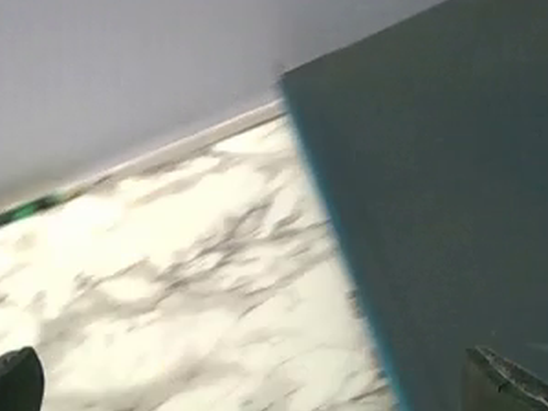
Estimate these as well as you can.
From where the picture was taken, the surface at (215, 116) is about 0.56 metres away.
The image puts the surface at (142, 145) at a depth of 0.57 metres.
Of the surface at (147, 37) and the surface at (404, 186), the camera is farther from the surface at (147, 37).
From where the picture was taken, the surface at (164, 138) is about 0.57 metres away.
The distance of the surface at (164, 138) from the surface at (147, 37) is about 0.09 metres.
